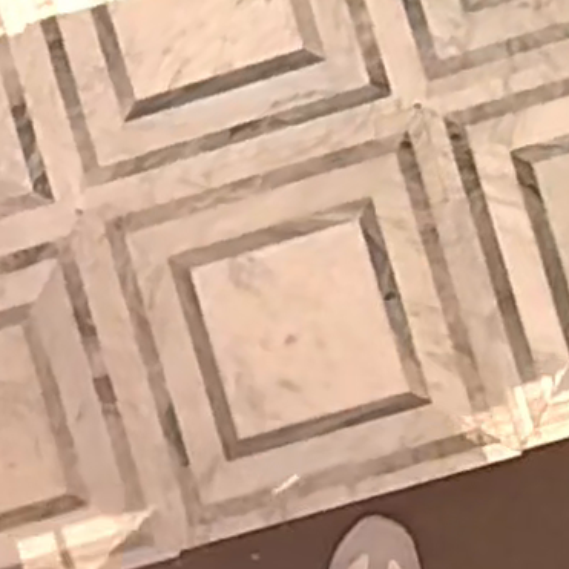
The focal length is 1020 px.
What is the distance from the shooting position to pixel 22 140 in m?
1.189

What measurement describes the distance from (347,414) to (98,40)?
1.660 feet

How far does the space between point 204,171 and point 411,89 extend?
0.816 ft

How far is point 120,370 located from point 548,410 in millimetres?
478

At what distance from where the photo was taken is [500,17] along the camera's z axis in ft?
3.655

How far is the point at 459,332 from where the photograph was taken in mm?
1105

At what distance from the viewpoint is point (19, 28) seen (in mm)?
1193

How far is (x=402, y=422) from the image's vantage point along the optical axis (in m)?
1.111

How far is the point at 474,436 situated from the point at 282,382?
0.720 feet

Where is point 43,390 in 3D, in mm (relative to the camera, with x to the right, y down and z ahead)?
(-270, 120, 1180)

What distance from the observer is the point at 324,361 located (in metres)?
1.130

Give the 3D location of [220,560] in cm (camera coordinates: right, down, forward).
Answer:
(-7.0, 30.7, 114.3)

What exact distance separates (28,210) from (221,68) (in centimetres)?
27.4

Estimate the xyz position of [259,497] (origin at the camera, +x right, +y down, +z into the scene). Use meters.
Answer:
(-0.026, 0.236, 1.133)

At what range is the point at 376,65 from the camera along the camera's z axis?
3.724 feet

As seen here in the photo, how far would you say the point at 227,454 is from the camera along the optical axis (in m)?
1.142

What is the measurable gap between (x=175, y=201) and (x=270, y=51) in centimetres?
20.0

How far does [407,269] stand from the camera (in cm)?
111.4
